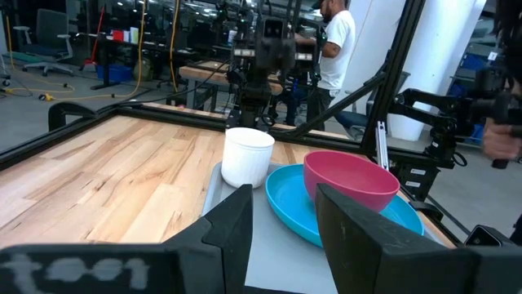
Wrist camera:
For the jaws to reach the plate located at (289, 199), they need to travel 3.2 centimetres right, 17.4 centimetres down and 29.1 centimetres forward.
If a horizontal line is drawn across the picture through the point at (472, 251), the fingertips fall above it.
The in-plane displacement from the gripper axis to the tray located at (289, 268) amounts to 2.0 centimetres right and 18.3 centimetres down.
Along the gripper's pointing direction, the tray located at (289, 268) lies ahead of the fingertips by 14.9 centimetres.
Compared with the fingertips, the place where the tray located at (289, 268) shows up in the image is lower.
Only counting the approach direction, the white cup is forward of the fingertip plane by 31.7 centimetres.
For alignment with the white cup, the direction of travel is left.
